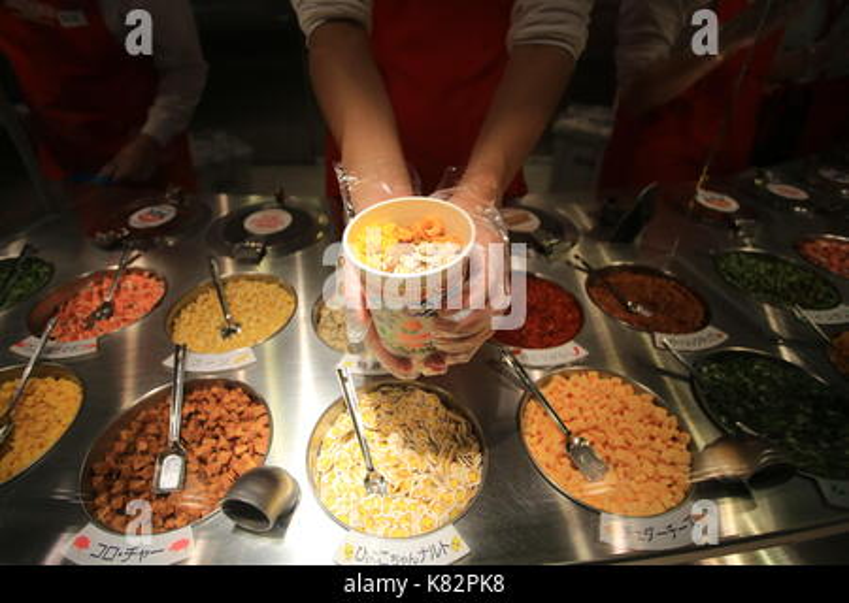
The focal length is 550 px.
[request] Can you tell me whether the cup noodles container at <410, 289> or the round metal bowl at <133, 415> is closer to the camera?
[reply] The cup noodles container
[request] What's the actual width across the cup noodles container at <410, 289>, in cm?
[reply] ~10.8cm
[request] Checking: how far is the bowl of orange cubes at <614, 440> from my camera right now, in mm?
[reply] ~515mm
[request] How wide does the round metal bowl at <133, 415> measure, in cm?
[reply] ~17.6cm
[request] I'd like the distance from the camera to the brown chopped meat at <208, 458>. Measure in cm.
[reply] ~49.8cm
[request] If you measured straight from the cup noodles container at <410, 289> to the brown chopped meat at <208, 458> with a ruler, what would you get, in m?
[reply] ~0.277m
